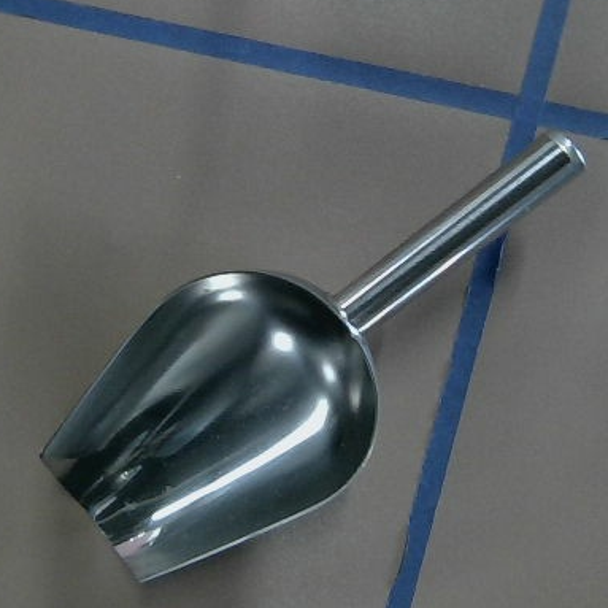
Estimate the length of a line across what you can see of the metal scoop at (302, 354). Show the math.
True span ≈ 22.9 cm
Edges: (95, 520), (569, 141)
Span in the image = √((569 - 95)² + (520 - 141)²) = 607 px
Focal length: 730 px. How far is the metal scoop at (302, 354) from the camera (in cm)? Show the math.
Distance = focal length × true span / span in the image = 730 × 22.9 / 607 = 27.5 cm
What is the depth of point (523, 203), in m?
0.25
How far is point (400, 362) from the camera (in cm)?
30.5
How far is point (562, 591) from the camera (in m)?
0.31
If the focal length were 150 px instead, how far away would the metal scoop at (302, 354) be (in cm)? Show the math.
Distance = focal length × true span / span in the image = 150 × 22.9 / 607 = 5.7 cm
